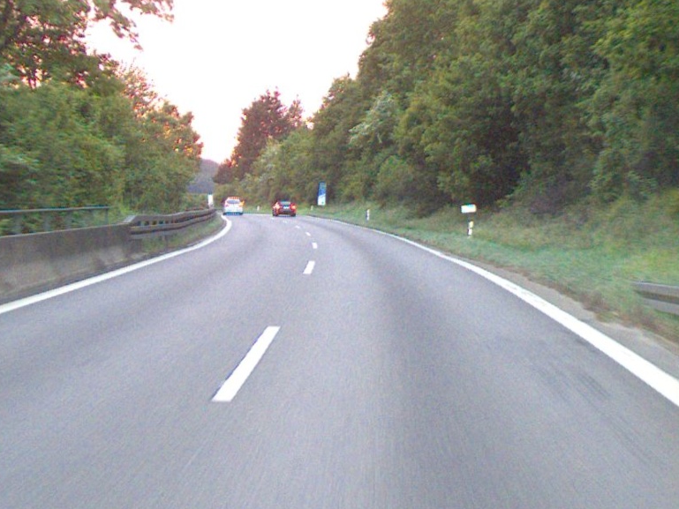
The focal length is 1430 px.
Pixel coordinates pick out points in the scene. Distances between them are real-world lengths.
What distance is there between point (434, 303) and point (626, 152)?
23.4 metres

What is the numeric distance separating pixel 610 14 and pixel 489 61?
1692 cm

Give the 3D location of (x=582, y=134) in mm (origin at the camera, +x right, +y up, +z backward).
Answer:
(9073, 4284, -52654)

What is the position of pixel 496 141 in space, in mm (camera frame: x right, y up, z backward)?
(7841, 5384, -70539)

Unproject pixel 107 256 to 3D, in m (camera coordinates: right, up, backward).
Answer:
(-4.79, -0.02, -29.92)

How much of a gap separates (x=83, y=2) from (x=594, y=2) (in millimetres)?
19194

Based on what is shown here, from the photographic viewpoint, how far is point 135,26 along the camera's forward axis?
1717 inches

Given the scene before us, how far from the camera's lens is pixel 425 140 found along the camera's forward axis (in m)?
70.4

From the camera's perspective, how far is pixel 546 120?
59.6 m

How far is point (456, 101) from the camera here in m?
69.1

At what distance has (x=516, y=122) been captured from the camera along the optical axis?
221 feet

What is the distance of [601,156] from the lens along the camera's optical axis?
45.2 metres

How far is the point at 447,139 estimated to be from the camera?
68148 mm

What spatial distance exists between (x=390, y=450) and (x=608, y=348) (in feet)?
22.5

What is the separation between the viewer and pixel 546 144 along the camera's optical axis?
57.1 meters

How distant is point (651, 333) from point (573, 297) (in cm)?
608

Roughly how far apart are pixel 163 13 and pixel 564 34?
16617mm

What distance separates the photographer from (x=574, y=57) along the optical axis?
51656mm
